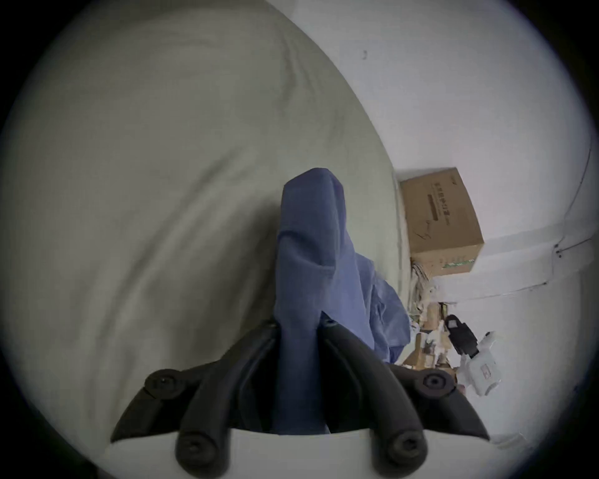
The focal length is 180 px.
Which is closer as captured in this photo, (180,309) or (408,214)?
(180,309)

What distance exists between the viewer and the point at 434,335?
4.692ft

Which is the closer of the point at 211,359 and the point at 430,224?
the point at 211,359

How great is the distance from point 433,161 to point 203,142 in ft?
4.51

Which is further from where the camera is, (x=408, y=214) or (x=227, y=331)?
(x=408, y=214)

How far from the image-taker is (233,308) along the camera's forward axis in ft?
0.36

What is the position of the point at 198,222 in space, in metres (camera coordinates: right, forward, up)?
(-0.064, 0.101, 0.012)

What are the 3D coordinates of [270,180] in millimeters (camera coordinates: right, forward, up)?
(-27, 155, 55)

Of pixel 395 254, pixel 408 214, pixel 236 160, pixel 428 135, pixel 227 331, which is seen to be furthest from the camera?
pixel 408 214

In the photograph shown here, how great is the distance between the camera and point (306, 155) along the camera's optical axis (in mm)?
206

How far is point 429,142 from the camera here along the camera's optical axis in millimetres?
808

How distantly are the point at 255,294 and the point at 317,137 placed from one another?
0.23 meters

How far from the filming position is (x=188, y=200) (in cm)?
9.6

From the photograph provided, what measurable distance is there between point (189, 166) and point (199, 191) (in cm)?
1.9

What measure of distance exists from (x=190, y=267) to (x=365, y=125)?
2.551ft

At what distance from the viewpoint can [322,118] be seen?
0.27 metres

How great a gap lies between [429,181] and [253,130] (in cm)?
133.9

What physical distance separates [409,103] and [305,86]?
2.721 ft

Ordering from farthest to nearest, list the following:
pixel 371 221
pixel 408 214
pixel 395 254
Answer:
pixel 408 214 > pixel 395 254 > pixel 371 221

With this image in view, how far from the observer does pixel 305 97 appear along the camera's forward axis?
0.779 ft

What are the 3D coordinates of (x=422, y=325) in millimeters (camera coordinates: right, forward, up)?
(1272, 1413, -876)

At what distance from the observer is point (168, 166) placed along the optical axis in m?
0.09

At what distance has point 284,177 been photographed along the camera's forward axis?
169 millimetres
